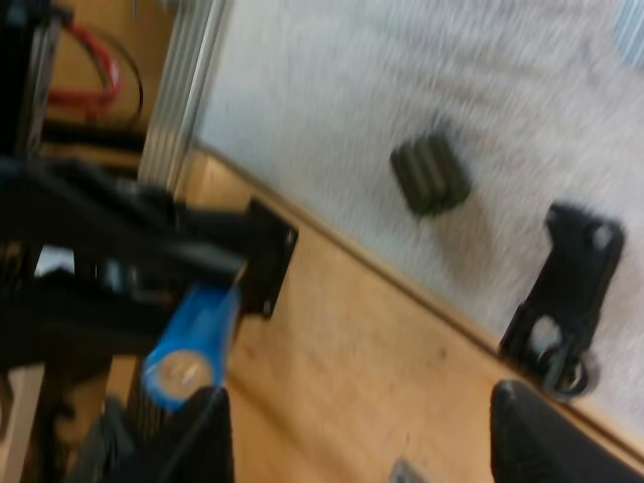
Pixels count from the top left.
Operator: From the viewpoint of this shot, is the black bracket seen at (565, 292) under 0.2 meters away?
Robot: Nope
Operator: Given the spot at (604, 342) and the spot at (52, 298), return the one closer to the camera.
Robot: The spot at (52, 298)
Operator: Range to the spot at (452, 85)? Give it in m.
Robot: Roughly 0.401 meters
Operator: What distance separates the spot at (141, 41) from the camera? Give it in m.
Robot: Roughly 1.451 meters
